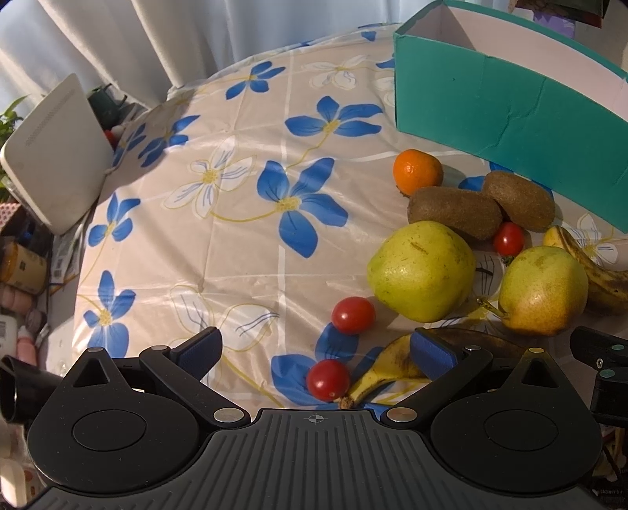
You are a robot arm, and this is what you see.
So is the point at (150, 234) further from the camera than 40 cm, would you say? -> No.
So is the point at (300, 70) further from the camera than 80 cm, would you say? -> No.
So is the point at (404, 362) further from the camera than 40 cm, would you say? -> No.
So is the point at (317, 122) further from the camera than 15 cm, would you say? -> Yes.
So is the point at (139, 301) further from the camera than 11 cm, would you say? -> Yes.
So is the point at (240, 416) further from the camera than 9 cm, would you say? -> No.
